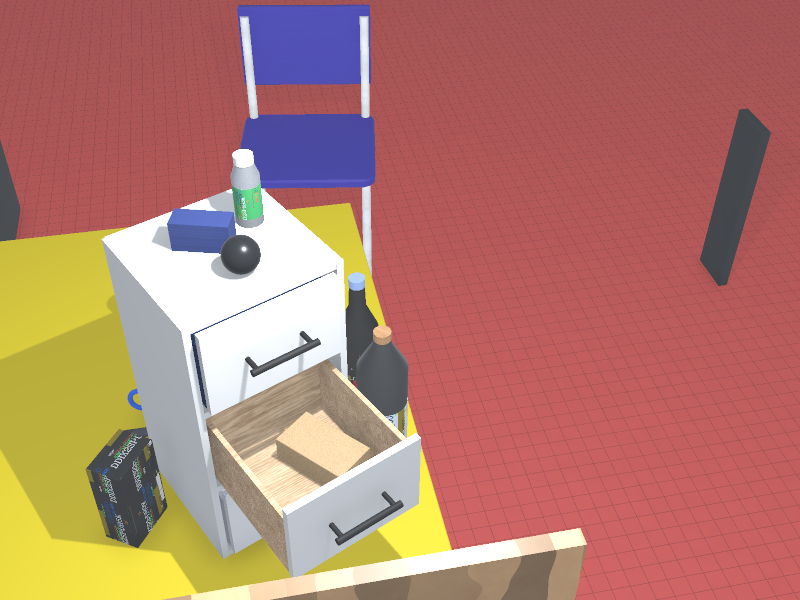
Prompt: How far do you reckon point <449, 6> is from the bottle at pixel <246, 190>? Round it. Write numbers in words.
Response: Thirteen feet.

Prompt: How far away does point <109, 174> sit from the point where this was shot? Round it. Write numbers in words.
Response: Thirteen feet.

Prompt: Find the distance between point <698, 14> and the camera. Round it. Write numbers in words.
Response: Seventeen feet.

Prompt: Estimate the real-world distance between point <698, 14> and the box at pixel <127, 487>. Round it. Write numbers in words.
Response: Fifteen feet.

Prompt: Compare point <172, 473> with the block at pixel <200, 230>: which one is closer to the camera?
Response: The block at pixel <200, 230>.

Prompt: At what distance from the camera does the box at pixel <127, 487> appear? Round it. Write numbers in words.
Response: Five feet.

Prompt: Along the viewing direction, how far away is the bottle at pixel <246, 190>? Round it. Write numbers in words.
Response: Five feet.

